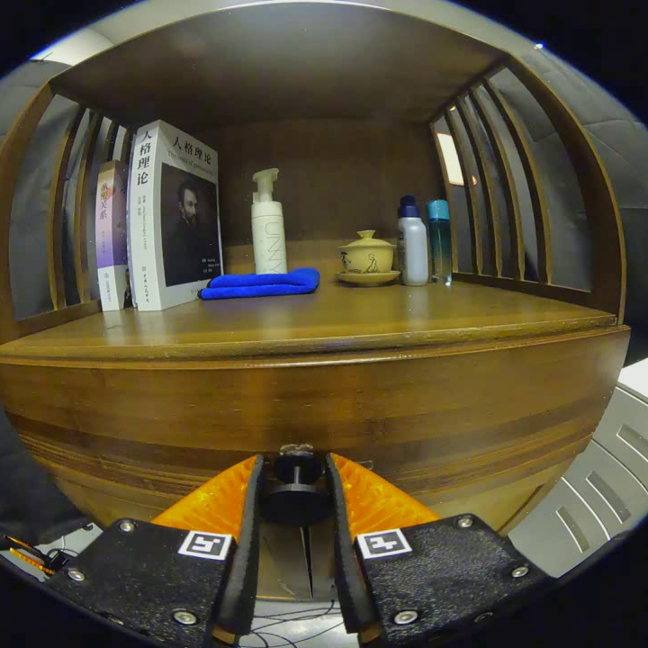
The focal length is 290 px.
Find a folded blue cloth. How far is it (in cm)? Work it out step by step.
Pixel: (263, 284)
Edges: (202, 290), (318, 279)
Span in the image = √((318 − 202)² + (290 − 279)²) = 117 px
Physical span ≈ 14.3 cm
Distance = focal length × physical span / span in the image = 290 × 14.3 / 117 = 35.4 cm
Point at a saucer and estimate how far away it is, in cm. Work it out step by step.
Pixel: (369, 279)
Edges: (340, 280), (397, 278)
Span in the image = √((397 − 340)² + (280 − 278)²) = 57 px
Physical span ≈ 7.6 cm
Distance = focal length × physical span / span in the image = 290 × 7.6 / 57 = 38.7 cm
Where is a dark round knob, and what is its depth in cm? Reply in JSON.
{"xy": [295, 490], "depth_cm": 11.3}
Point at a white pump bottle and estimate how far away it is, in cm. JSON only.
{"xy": [268, 225], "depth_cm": 37.0}
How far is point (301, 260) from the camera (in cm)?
48.9
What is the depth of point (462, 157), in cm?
31.7
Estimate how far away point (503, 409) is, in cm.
14.6
